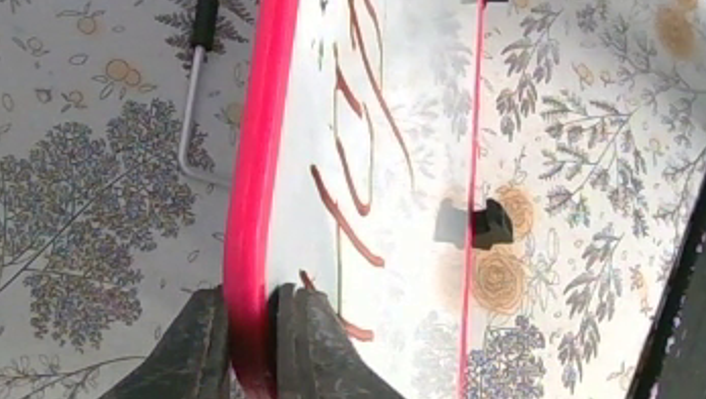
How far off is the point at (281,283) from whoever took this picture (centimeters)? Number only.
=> 13.9
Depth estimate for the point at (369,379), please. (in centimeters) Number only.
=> 9.9
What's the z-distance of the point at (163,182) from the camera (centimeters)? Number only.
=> 38.3
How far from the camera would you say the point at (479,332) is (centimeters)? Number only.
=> 45.8
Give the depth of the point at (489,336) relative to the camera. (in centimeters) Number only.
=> 46.1
